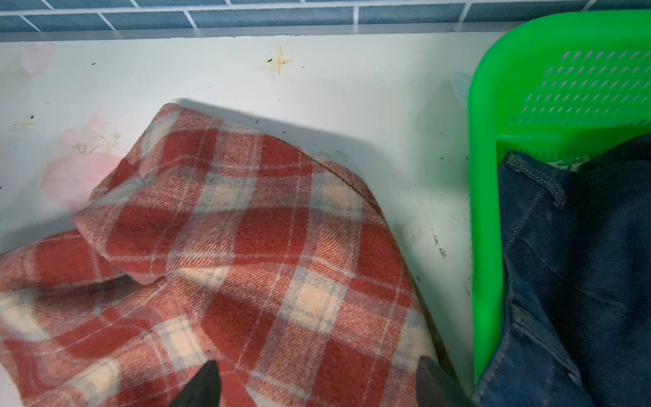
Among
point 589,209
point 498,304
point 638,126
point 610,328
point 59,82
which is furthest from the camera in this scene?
point 59,82

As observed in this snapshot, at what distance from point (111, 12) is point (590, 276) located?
566 millimetres

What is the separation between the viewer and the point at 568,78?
8.91 inches

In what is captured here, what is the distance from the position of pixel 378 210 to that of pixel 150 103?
11.74 inches

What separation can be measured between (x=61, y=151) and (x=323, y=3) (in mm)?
355

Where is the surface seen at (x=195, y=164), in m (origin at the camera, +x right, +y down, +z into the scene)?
(-0.122, -0.034, 0.254)

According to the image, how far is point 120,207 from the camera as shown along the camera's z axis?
8.47 inches

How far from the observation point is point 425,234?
26.7 centimetres

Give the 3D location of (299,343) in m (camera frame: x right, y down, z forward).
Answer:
(-0.019, 0.093, 0.191)

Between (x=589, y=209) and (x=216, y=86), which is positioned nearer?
(x=589, y=209)

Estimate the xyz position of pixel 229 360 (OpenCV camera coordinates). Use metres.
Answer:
(-0.067, 0.101, 0.183)

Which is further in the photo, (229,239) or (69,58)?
(69,58)

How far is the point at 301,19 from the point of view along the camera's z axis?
1.140 ft

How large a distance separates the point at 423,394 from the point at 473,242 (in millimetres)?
113

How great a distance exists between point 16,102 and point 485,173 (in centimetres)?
54.2

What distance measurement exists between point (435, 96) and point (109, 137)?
37.9 cm

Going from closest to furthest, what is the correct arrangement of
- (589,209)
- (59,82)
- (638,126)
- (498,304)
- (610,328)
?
(498,304) → (610,328) → (589,209) → (638,126) → (59,82)

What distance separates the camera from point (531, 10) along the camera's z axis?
0.319m

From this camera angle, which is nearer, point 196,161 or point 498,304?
point 498,304

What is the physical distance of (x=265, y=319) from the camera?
19.5 cm

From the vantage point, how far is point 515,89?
0.233 meters

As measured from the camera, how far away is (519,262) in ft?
0.731

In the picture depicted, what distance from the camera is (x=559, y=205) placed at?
24.0 cm
